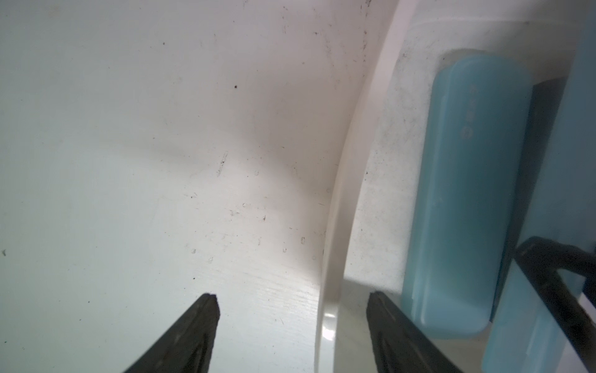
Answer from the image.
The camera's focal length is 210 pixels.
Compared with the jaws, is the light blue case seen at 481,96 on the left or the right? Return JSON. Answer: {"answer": "right"}
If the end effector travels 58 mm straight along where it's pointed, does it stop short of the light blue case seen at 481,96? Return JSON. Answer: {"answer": true}
